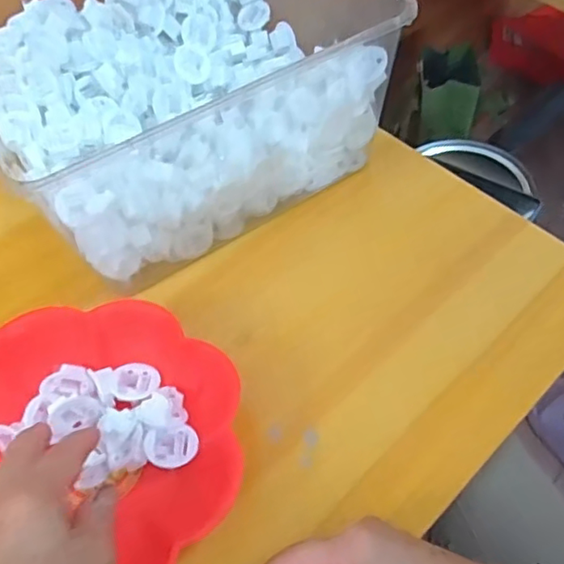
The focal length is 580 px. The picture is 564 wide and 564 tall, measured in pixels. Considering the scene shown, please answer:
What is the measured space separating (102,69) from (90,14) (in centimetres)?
4.9

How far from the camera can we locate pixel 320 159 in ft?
1.590

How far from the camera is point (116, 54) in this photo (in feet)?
1.774

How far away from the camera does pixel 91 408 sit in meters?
0.396

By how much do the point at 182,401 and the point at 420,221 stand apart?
0.246 metres

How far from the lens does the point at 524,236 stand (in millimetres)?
465

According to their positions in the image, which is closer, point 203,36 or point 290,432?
point 290,432

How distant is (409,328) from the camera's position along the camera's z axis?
0.436m

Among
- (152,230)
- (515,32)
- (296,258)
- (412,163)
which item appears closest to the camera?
(152,230)

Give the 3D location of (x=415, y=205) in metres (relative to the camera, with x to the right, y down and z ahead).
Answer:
(0.117, -0.064, 0.500)

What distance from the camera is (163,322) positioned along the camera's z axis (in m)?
0.393

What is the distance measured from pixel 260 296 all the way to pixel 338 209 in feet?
0.361

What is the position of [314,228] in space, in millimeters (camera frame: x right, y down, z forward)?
(30, -43, 497)

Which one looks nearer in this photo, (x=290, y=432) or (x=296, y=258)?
(x=290, y=432)

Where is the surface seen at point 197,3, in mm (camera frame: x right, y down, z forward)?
(-75, -259, 584)

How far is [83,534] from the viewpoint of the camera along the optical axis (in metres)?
0.268

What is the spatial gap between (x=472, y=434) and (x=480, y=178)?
1.435ft

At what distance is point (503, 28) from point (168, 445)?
4.221 feet

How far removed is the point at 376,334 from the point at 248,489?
0.147 meters

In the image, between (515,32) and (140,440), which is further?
(515,32)

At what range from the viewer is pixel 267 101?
1.735 ft

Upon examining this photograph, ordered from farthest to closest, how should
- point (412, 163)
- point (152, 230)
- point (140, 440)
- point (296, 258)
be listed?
point (412, 163)
point (296, 258)
point (152, 230)
point (140, 440)

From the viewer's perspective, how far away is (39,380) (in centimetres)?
40.3
